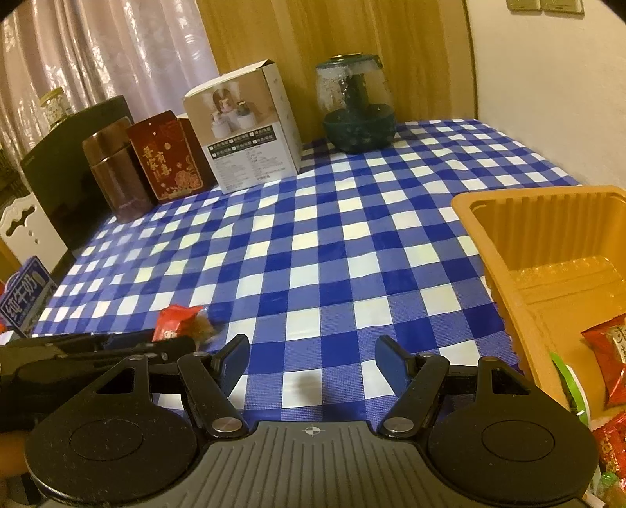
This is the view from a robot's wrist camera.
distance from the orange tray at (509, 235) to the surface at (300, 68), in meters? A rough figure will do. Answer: My estimate is 0.47 m.
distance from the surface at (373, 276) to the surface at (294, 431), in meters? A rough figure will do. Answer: My estimate is 0.21 m.
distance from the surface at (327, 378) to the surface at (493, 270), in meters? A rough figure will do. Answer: My estimate is 0.13 m.
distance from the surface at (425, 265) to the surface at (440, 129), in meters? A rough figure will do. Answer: My estimate is 0.39 m.
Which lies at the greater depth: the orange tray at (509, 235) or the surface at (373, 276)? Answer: The surface at (373, 276).
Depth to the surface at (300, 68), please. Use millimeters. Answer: About 452 mm from the camera.
